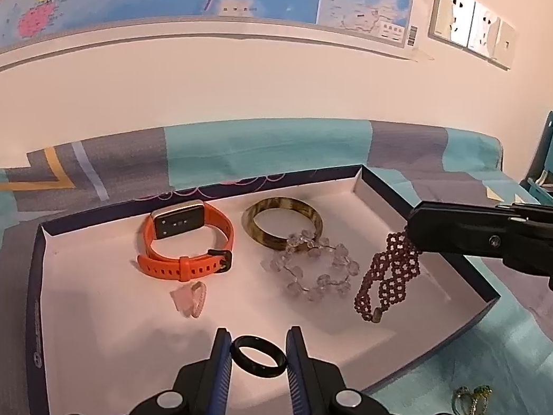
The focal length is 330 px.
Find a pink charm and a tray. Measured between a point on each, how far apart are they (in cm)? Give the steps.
Pink charm: pixel (190, 301), depth ~ 20.0 cm
Tray: pixel (40, 316), depth ~ 16.1 cm
Offset in the image plane ~ 8.9 cm
Depth offset = 20.0 - 16.1 = 3.9 cm
Total distance = sqrt(offset in the image plane**2 + depth offset**2) = sqrt(8.9**2 + 3.9**2) = 9.7 cm
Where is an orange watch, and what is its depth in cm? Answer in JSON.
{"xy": [188, 248], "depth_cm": 23.8}
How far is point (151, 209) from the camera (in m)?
0.24
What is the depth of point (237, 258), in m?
0.23
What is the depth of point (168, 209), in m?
0.23
